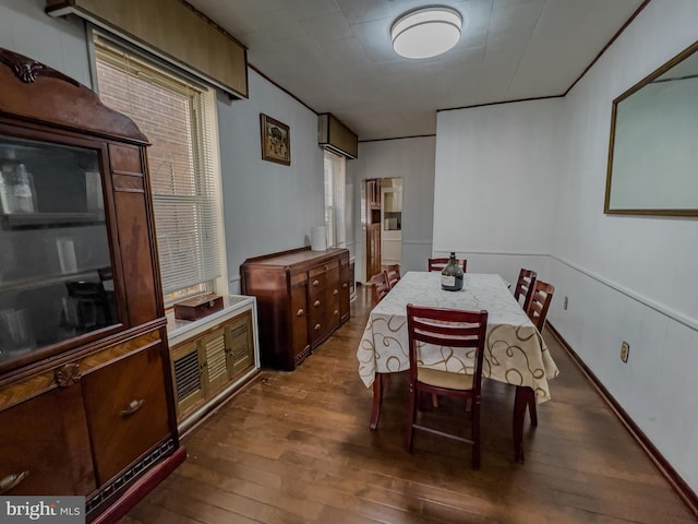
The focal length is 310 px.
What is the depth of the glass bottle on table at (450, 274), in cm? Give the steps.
Opposite edges: (453, 251), (451, 291)
Actual size ≈ 30.0 cm
Size in pixels = √((453 − 451)² + (291 − 251)²) = 40 px
Depth = focal length × actual size / size in pixels = 310 × 30.0 / 40 = 232.5 cm
